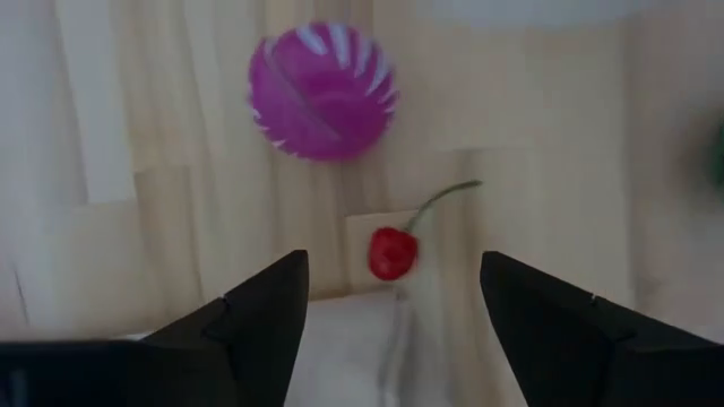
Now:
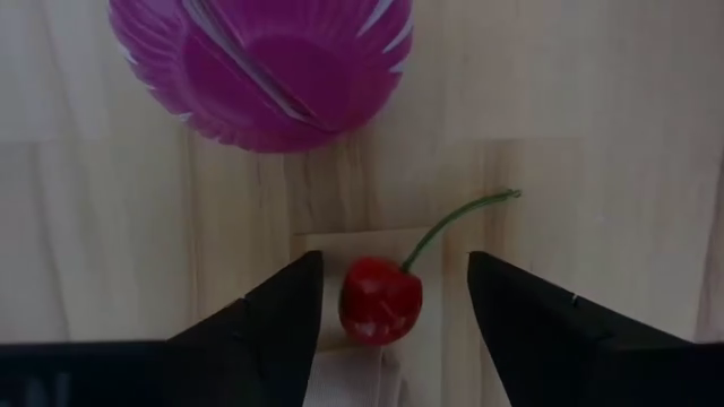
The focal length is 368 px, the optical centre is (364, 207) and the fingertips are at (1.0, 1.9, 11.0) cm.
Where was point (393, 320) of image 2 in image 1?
[400, 263]
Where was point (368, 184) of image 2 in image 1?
[382, 182]
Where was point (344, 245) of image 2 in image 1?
[369, 222]
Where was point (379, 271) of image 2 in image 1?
[391, 234]
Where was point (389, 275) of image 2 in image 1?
[397, 236]
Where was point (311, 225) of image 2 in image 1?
[347, 210]
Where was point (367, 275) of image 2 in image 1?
[383, 237]
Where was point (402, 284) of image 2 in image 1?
[406, 241]
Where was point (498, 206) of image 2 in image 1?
[470, 193]
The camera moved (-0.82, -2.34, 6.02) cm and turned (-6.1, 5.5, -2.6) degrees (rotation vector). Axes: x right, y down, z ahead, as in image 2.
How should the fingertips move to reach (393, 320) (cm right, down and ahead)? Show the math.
In image 1: (400, 263)
Lens distortion: small
Corrected for the turn = (400, 263) rotated by (6.1, -5.5, 2.6) degrees = (363, 224)
Shift in y = 224 - 320 = -96 px
Pixels from centre = 224 - 207 = 17 px
Depth = (focal length · move down - pixels from centre · move ahead) / shift = (368 · (-2.34) - 17 · 6.02) / (-96) = (-861.12 - 102.34) / (-96) = -963.46 / (-96) = 10.0 cm
Right of the camera = (x - centre x) · depth / focal length = (393 - 364) · 10.0 / 368 = 0.8 cm
Down from the camera = (y - centre y) · depth / focal length = (320 - 207) · 10.0 / 368 = 3.1 cm
From the fingertips = (right, down, depth) - fingertips = (0.8, 3.1, 10.0) - (1.0, 1.9, 11.0) = (-0.2, 1.2, -1.0) cm
Between the fingers? yes
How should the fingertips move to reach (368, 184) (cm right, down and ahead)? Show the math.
In image 1: (382, 182)
Lens distortion: small
Corrected for the turn = (382, 182) rotated by (6.1, -5.5, 2.6) degrees = (349, 142)
Shift in y = 142 - 184 = -42 px
Pixels from centre = 142 - 207 = -65 px
Depth = (focal length · move down - pixels from centre · move ahead) / shift = (368 · (-2.34) - (-65) · 6.02) / (-42) = (-861.12 - (-391.3)) / (-42) = -469.82 / (-42) = 11.2 cm
Right of the camera = (x - centre x) · depth / focal length = (368 - 364) · 11.2 / 368 = 0.1 cm
Down from the camera = (y - centre y) · depth / focal length = (184 - 207) · 11.2 / 368 = -0.7 cm
From the fingertips = (right, down, depth) - fingertips = (0.1, -0.7, 11.2) - (1.0, 1.9, 11.0) = (-0.9, -2.6, 0.2) cm
Between the fingers? no
